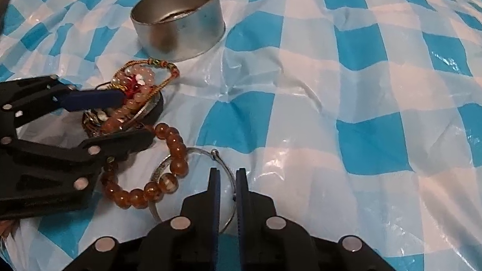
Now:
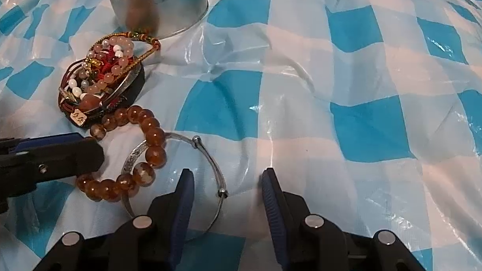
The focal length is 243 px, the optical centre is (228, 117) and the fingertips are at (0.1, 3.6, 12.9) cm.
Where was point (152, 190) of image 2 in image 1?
[177, 196]
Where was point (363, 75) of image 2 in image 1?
[368, 93]
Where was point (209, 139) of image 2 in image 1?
[225, 152]
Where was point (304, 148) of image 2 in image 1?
[310, 162]
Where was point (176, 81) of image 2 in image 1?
[197, 102]
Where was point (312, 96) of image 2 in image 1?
[320, 114]
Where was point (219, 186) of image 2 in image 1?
[234, 192]
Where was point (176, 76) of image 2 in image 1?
[197, 97]
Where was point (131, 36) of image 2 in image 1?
[153, 63]
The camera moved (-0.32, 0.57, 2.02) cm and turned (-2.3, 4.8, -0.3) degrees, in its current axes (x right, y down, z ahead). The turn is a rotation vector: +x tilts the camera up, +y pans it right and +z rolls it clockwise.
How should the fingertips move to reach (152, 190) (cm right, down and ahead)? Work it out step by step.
In image 1: (177, 196)
Lens distortion: small
Corrected for the turn = (177, 196) rotated by (2.3, -4.8, 0.3) degrees = (156, 187)
Disparity in x = 156 − 152 = 4 px, too small to triangulate
Estimated depth ≈ 12.3 cm
Right of the camera ≈ -4.1 cm
Down from the camera ≈ 4.0 cm
Offset = (right, down, depth) − fingertips = (-4.1, 4.0, 12.3) − (0.1, 3.6, 12.9) = (-4.2, 0.4, -0.6) cm
Would closing now pinch that exact spot? maybe
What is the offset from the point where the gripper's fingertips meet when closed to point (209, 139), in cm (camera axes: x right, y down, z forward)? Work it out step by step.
In image 1: (225, 152)
Lens distortion: small
Corrected for the turn = (225, 152) rotated by (2.3, -4.8, 0.3) degrees = (204, 142)
Disparity in x = 204 − 209 = -5 px, too small to triangulate
Estimated depth ≈ 13.9 cm
Right of the camera = (x − centre x) × depth / focal length = (209 − 228) × 13.9 / 243 = -1.1 cm
Down from the camera = (y − centre y) × depth / focal length = (139 − 117) × 13.9 / 243 = 1.3 cm
Offset = (right, down, depth) − fingertips = (-1.1, 1.3, 13.9) − (0.1, 3.6, 12.9) = (-1.2, -2.3, 1.0) cm
Would closing now pinch that exact spot? no
